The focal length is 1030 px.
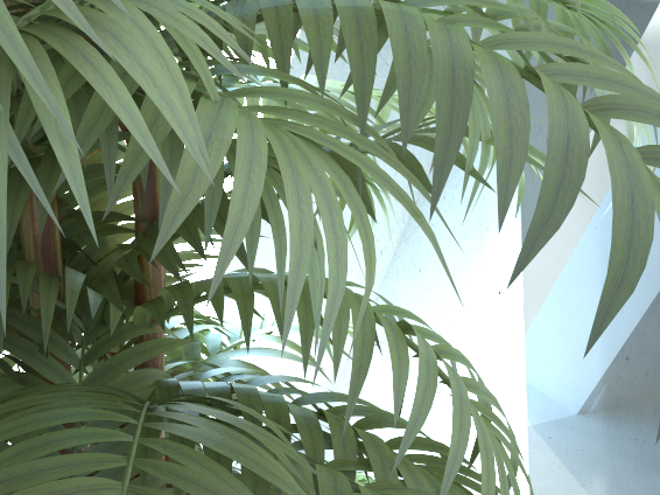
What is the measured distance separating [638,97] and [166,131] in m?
0.20

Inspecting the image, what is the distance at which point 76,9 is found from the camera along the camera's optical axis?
1.01 feet

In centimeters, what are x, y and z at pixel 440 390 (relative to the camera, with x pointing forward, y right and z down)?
(240, 25, 32)

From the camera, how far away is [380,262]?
2.48 metres

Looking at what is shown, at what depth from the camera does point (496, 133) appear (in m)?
0.41

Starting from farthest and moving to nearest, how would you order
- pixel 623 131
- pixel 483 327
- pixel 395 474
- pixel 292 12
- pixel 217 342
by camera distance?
pixel 483 327, pixel 623 131, pixel 217 342, pixel 395 474, pixel 292 12

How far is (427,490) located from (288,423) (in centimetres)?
10

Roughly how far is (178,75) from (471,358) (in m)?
1.97

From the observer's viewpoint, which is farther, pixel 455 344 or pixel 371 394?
pixel 371 394

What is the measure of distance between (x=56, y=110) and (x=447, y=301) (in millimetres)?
2065

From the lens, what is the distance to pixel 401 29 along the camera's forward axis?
0.45 meters

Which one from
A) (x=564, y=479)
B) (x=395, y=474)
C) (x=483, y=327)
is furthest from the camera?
(x=483, y=327)

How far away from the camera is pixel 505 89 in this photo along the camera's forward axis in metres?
0.43

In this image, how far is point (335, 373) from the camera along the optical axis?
60cm

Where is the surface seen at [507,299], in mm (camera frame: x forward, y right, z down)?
(2150, 359, 103)

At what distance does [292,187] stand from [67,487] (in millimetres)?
155

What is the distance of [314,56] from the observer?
470mm

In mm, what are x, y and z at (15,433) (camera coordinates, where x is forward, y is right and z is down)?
(468, -143, 85)

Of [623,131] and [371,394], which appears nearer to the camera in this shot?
[623,131]

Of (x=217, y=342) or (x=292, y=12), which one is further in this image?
(x=217, y=342)

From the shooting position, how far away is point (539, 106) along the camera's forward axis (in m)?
1.99

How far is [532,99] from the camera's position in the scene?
6.58 feet

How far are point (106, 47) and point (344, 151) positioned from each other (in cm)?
13
